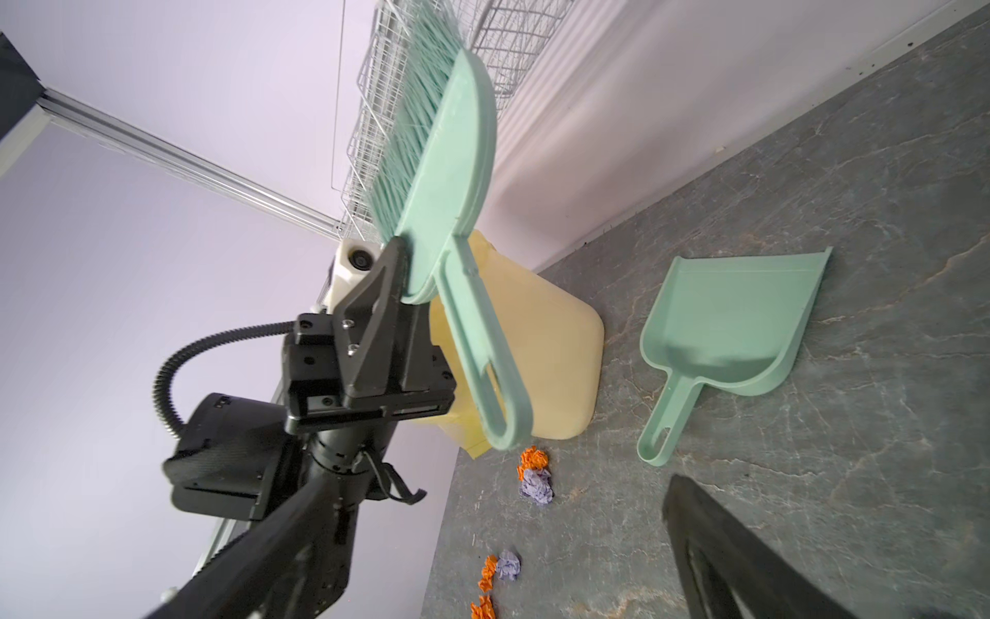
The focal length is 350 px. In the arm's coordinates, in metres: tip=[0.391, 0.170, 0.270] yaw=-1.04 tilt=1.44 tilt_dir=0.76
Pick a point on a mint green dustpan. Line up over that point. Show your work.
Mint green dustpan: pixel (733, 321)
Going straight down, the gripper lands at: (923, 593)
Offset right in the picture ≈ -0.002 m
Offset up in the picture ≈ 0.189 m
Picture right, in the arm's axes = (cos(yaw), sin(yaw)) = (cos(-1.04), sin(-1.04)) = (0.506, -0.862)
Picture up, in the arm's axes = (-sin(yaw), cos(yaw)) = (0.862, 0.506)
Move = offset right × picture right + offset up × picture up = -0.002 × (0.506, -0.862) + 0.189 × (0.862, 0.506) = (0.162, 0.097) m
Goal = tip + move = (0.391, 0.170) + (0.162, 0.097) = (0.553, 0.267) m
Distance to move = √(0.162² + 0.097²) = 0.189 m
Lined up to begin with (within 0.02 m)? 0.189 ≥ 0.02, so no
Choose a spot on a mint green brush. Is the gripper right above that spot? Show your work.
Mint green brush: pixel (450, 160)
Going straight down, the gripper lands at: (923, 593)
Offset right in the picture ≈ 0.028 m, after correcting for the viewing angle (in raw pixels, the point is left of the landing spot)
Offset up in the picture ≈ 0.110 m
Picture right, in the arm's axes = (cos(yaw), sin(yaw)) = (cos(-1.04), sin(-1.04)) = (0.506, -0.862)
Picture up, in the arm's axes = (-sin(yaw), cos(yaw)) = (0.862, 0.506)
Move = offset right × picture right + offset up × picture up = 0.028 × (0.506, -0.862) + 0.110 × (0.862, 0.506) = (0.109, 0.032) m
Goal = tip + move = (0.391, 0.170) + (0.109, 0.032) = (0.500, 0.202) m
Distance to move = √(0.109² + 0.032²) = 0.114 m
Lined up (within 0.02 m)? 0.114 ≥ 0.02, so no
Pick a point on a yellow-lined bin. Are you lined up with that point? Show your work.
Yellow-lined bin: pixel (540, 364)
Going straight down, the gripper lands at: (923, 593)
Offset right in the picture ≈ -0.168 m
Offset up in the picture ≈ 0.218 m
Picture right, in the arm's axes = (cos(yaw), sin(yaw)) = (cos(-1.04), sin(-1.04)) = (0.506, -0.862)
Picture up, in the arm's axes = (-sin(yaw), cos(yaw)) = (0.862, 0.506)
Move = offset right × picture right + offset up × picture up = -0.168 × (0.506, -0.862) + 0.218 × (0.862, 0.506) = (0.103, 0.255) m
Goal = tip + move = (0.391, 0.170) + (0.103, 0.255) = (0.494, 0.425) m
Distance to move = √(0.103² + 0.255²) = 0.275 m
Lined up (within 0.02 m)? 0.275 ≥ 0.02, so no
